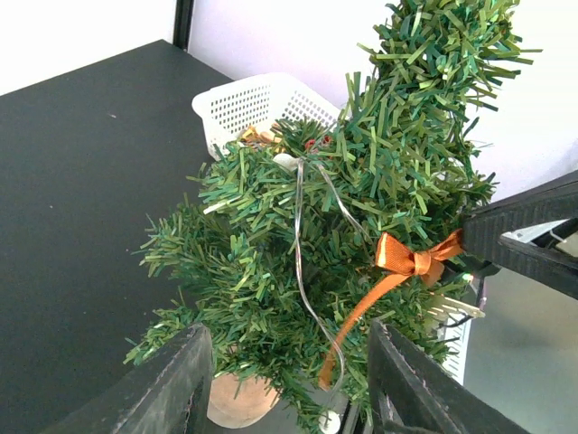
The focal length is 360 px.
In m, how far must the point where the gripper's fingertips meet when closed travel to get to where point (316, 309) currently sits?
0.103

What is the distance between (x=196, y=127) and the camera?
701mm

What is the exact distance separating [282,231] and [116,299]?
0.337m

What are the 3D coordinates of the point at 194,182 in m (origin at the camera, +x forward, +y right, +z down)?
(0.608, -0.163, -0.064)

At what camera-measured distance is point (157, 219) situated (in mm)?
538

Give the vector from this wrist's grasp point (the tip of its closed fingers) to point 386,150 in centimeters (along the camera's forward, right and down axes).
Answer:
(5.5, 4.0, -6.2)

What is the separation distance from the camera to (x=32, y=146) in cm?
54.4

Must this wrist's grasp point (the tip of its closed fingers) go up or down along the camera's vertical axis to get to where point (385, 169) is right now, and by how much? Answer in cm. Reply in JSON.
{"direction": "up", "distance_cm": 5.6}

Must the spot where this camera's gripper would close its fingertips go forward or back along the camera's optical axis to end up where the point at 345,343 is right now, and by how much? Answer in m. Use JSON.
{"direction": "forward", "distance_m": 0.090}

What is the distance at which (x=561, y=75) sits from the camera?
0.647 meters

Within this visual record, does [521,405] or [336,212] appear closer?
[336,212]

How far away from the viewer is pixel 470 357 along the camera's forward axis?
0.564 m

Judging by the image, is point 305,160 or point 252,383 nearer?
point 305,160

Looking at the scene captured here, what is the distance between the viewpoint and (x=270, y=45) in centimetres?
83.6

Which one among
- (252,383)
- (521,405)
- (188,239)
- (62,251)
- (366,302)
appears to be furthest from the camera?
(521,405)

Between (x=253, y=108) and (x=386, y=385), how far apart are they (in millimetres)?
685

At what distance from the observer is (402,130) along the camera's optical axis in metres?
0.151

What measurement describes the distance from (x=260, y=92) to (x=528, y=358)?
0.685 meters

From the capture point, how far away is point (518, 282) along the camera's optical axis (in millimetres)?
725

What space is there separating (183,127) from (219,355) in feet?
1.757

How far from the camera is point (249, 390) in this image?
0.377 m

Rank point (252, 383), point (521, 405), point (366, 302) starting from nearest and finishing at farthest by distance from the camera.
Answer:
point (366, 302)
point (252, 383)
point (521, 405)

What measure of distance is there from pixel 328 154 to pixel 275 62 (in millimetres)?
784

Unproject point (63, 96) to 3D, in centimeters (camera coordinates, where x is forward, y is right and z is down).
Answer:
(63.4, -40.9, -22.2)

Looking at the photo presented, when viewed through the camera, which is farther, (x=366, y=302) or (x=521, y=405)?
(x=521, y=405)

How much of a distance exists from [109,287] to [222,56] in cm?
68.2

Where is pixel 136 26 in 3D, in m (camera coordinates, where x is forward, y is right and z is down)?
(0.778, -0.340, -0.426)
